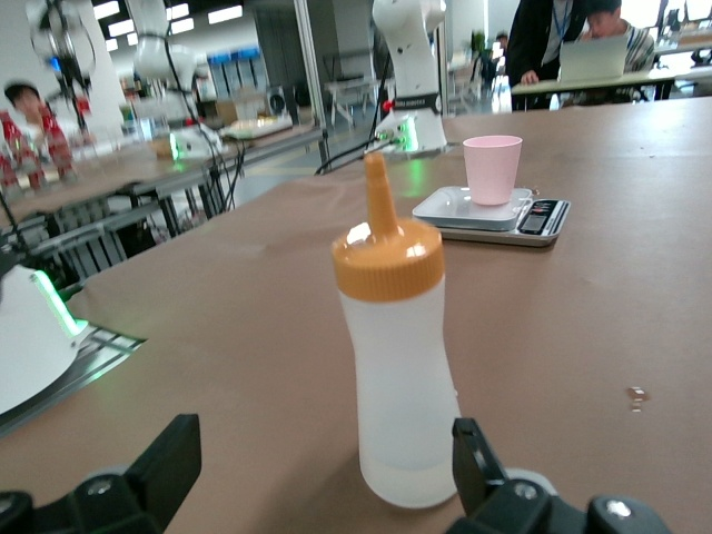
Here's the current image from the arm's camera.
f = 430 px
Between point (487, 457) and the bottle located at (394, 367), the nearer to the camera turns out to be point (487, 457).
Point (193, 326) has a depth from the camera of 47.8 cm.
The range from the camera to point (463, 392) is 33.2 cm.
From where the picture was taken, point (149, 181) is about 137.9 cm away.
Comparing point (379, 397) and point (139, 35), the smaller distance from the camera belongs to point (379, 397).
